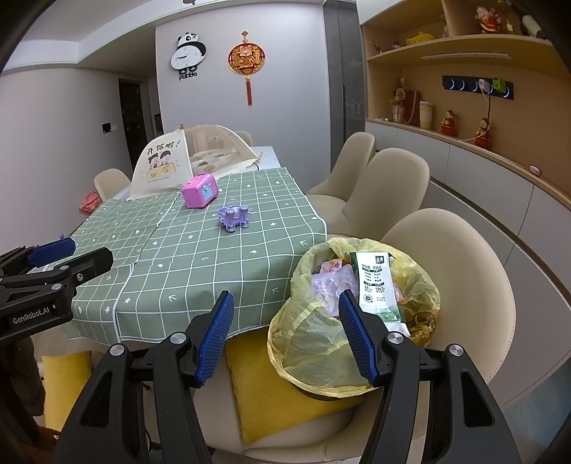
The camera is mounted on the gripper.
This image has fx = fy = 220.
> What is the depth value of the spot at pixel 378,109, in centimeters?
around 124.8 cm
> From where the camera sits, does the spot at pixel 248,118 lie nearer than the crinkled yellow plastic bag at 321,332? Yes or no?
no
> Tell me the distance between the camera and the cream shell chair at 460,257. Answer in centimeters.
around 24.2 cm
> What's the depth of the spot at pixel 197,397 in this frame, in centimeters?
around 45.8 cm
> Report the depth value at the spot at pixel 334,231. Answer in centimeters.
around 106.3 cm
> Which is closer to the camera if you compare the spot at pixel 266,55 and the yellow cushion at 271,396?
the yellow cushion at 271,396
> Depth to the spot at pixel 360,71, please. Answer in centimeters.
around 117.4 cm
